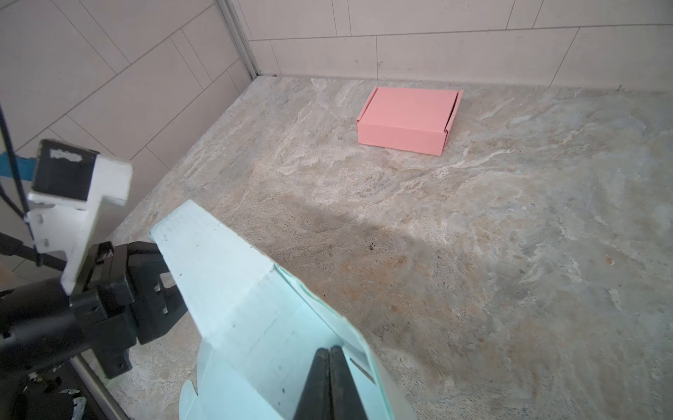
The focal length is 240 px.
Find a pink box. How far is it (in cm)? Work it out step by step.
Position in the image: (405, 120)
Endpoints: (362, 109), (452, 123)
Apparent size = sqrt((452 - 362)^2 + (123 - 109)^2) = 91 px
Physical size: about 15.4 cm
Distance from the camera = focal length * physical size / apparent size = 240 * 15.4 / 91 = 40.6 cm
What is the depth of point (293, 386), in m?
0.09
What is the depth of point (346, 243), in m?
0.35
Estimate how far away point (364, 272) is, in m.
0.33
